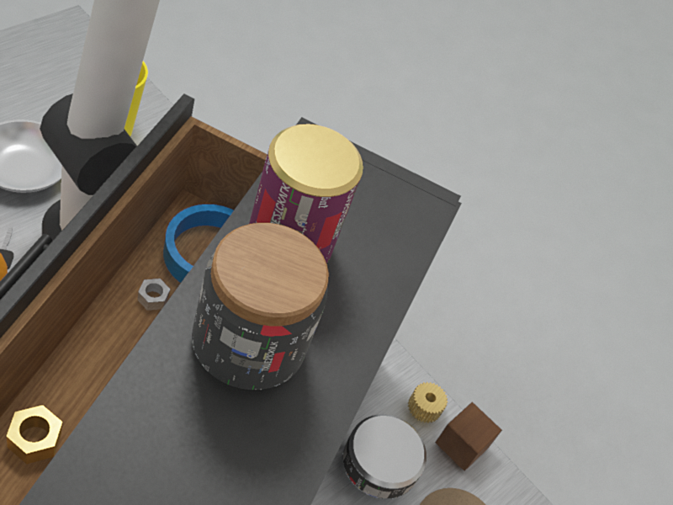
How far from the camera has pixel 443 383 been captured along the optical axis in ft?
6.402

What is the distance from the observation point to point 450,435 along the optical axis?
106.7 centimetres

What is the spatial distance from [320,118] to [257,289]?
168.8cm

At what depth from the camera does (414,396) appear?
1.098 meters

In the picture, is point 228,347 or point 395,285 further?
point 395,285

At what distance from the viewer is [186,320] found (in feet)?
2.518

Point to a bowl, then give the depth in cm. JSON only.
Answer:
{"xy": [26, 157], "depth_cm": 119.9}

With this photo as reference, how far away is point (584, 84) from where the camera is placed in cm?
264.8

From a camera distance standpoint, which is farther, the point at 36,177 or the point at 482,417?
the point at 36,177

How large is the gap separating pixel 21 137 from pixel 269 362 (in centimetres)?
63.9

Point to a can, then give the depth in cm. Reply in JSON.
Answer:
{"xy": [384, 456], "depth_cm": 103.0}

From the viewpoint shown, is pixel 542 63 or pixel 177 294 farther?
pixel 542 63

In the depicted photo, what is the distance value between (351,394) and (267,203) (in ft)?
0.527

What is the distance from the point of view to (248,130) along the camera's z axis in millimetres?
2248

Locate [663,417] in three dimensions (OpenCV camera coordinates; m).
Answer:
(0.670, 0.337, 2.029)

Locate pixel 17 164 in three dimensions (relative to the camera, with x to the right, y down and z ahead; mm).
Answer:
(-384, -106, 1190)

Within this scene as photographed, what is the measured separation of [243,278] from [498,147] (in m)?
1.814

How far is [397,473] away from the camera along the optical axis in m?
1.021

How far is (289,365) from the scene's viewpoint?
0.728m
